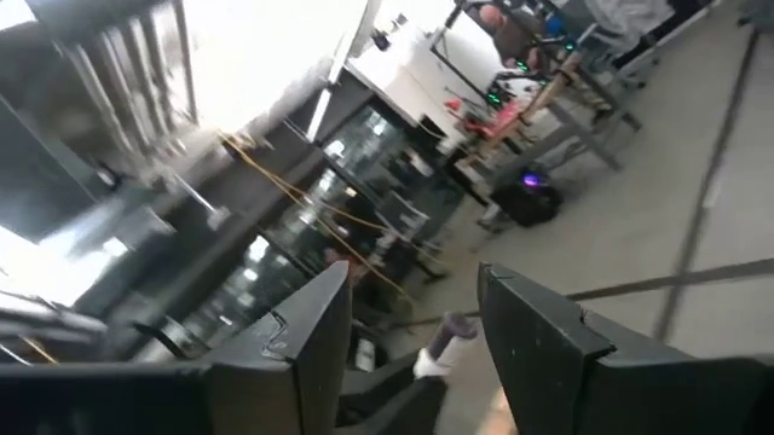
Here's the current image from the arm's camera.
lateral/vertical alignment correction for the held bottle at (442, 342)
In cm, please. Format: JSON Count right and down as positive.
Answer: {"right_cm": 1.8, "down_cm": 7.4}
Distance from the jaw tips to the held bottle at (442, 342) along the approach axis, in cm? Format: JSON
Answer: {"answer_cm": 6.6}
